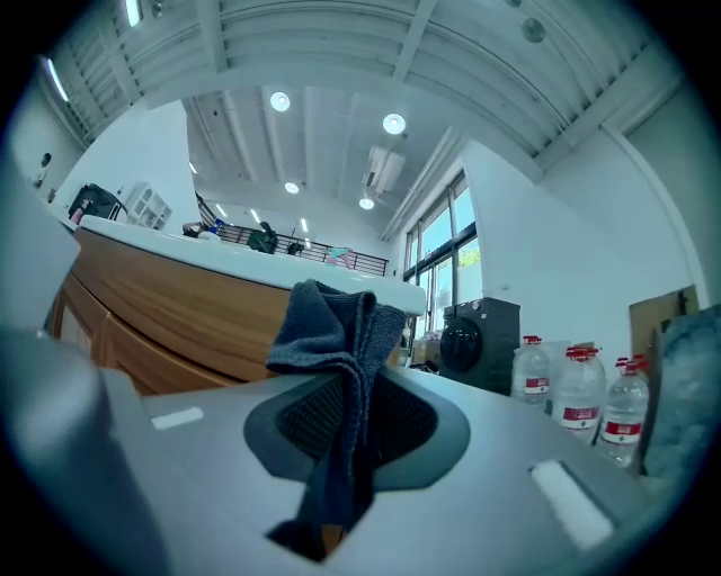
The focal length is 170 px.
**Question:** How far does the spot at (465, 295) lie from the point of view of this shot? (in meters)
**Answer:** 2.89

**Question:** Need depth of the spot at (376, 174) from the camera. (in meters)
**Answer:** 4.91

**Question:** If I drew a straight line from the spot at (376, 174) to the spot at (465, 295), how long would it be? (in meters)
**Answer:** 4.43

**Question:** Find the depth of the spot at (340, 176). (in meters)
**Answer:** 5.81

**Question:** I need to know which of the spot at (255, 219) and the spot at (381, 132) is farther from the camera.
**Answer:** spot at (255, 219)

